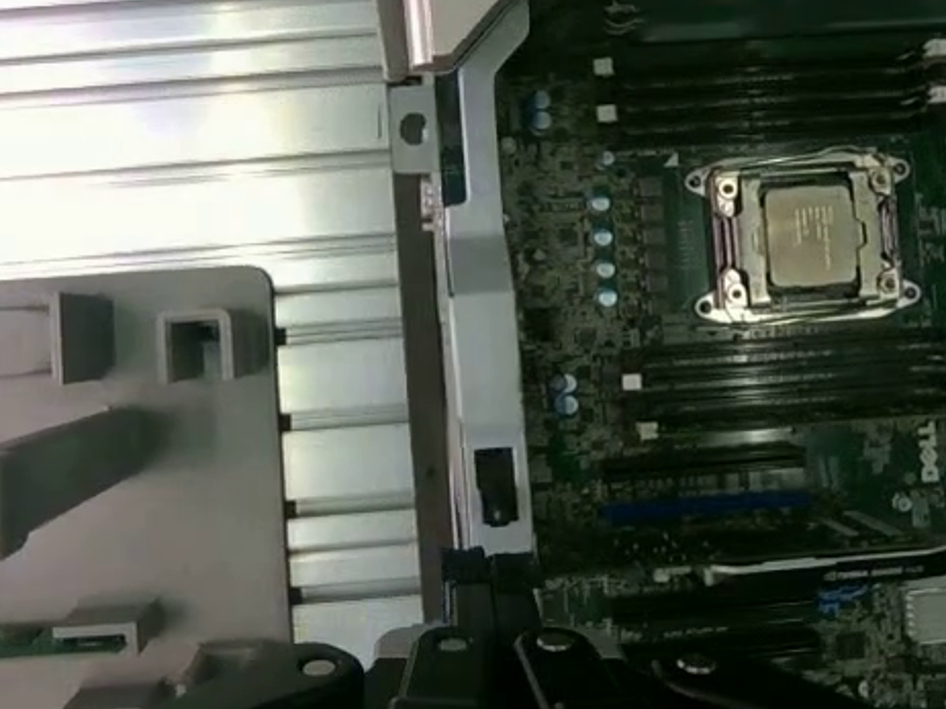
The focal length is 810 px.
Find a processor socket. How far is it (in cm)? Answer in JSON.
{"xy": [801, 225], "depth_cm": 35.5}
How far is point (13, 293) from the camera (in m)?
0.363
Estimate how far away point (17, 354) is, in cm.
36.2
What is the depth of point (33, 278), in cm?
36.7
